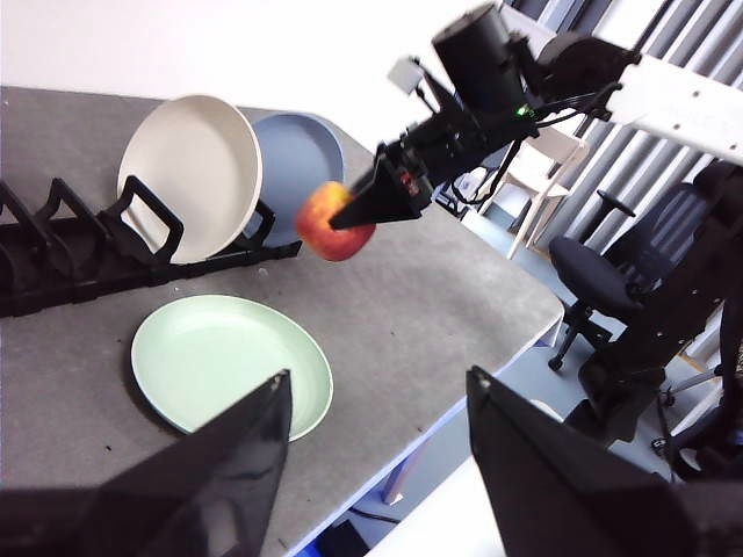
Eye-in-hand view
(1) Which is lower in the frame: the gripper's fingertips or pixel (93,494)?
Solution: pixel (93,494)
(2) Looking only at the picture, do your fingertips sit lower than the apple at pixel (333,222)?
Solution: yes
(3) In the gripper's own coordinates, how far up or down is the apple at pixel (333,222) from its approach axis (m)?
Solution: down 0.049
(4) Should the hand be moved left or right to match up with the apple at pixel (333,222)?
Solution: left
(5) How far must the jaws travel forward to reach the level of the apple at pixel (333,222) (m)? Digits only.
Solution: 0.359
